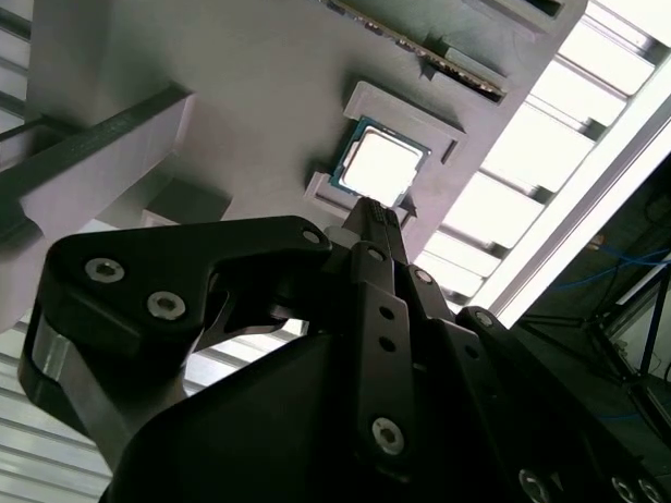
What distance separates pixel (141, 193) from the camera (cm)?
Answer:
23.7 cm.
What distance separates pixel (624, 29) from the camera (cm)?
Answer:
19.0 cm.
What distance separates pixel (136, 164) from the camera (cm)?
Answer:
17.4 cm.
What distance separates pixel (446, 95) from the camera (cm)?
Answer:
20.1 cm.
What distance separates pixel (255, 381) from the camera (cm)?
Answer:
7.2 cm.
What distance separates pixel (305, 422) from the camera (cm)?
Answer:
6.8 cm.
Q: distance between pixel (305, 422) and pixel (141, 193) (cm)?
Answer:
20.6 cm.
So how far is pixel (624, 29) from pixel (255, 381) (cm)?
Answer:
22.1 cm.
